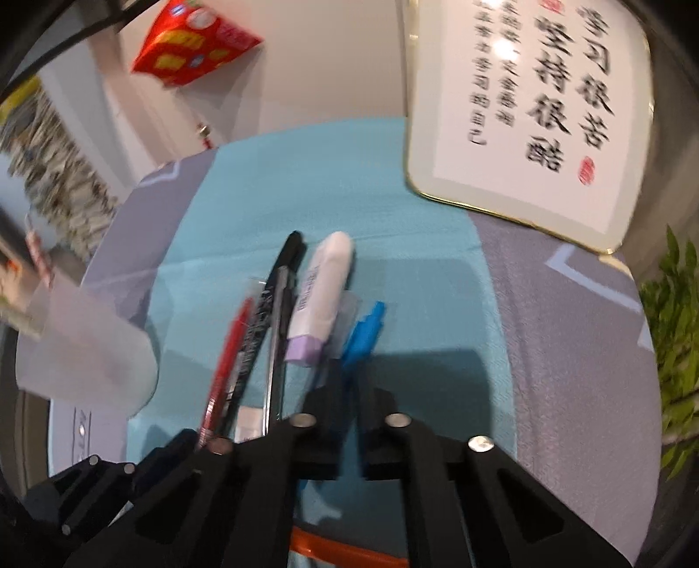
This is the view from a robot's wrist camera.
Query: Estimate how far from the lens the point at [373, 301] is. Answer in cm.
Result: 15 centimetres
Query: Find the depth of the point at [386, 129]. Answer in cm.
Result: 24 centimetres
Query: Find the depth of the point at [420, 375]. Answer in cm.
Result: 13 centimetres
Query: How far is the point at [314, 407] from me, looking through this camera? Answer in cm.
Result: 9 centimetres
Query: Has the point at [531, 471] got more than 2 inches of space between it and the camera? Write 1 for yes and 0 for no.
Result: 1
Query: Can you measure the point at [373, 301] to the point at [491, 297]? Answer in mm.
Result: 72 millimetres
